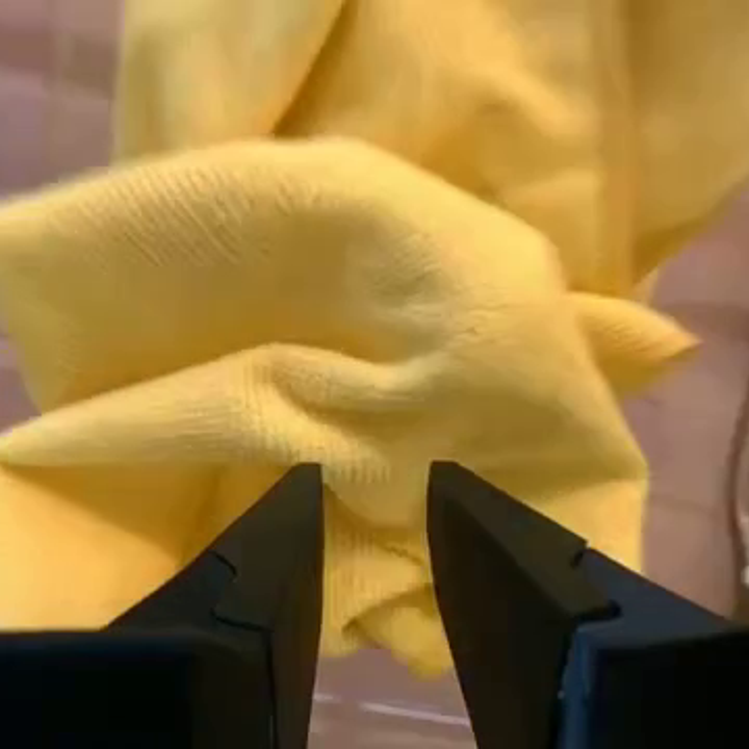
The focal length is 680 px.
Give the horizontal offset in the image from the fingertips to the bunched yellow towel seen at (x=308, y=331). Roughly 0.5 in to the left.
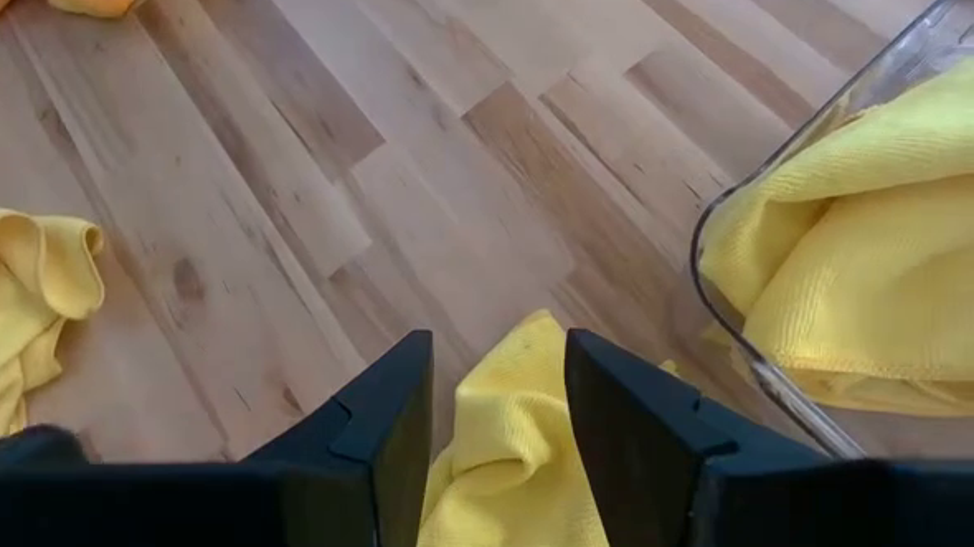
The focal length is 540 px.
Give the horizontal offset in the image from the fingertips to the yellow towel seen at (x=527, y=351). Roughly 1.0 in to the right.
